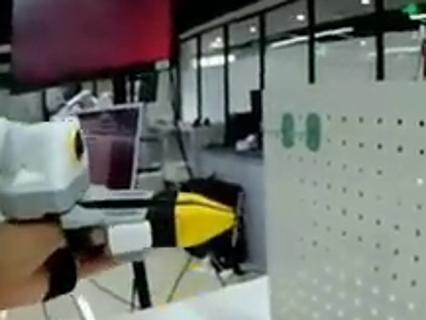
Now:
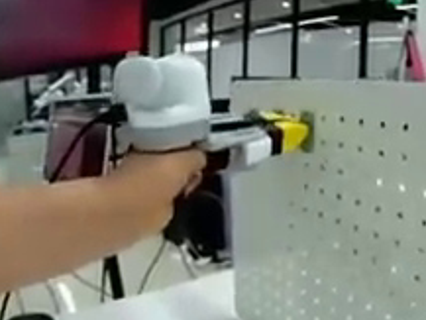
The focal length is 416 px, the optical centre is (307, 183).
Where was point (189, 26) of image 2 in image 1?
[205, 41]
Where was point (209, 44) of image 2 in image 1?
[225, 58]
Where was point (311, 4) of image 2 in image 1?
[326, 17]
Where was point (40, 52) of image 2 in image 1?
[65, 64]
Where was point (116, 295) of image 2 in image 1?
[144, 305]
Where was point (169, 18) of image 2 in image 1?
[185, 33]
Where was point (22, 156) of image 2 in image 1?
hidden
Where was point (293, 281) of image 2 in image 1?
[332, 284]
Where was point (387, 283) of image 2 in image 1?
out of view
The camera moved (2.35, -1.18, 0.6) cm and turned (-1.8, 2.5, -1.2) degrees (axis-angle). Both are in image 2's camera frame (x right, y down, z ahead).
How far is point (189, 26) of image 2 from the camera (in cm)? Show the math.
In image 1: (205, 41)
Lens distortion: too large to triangulate
Depth by eye: about 568.4 cm
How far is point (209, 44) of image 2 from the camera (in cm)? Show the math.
In image 1: (225, 58)
Lens distortion: too large to triangulate
Depth by eye: about 541.8 cm
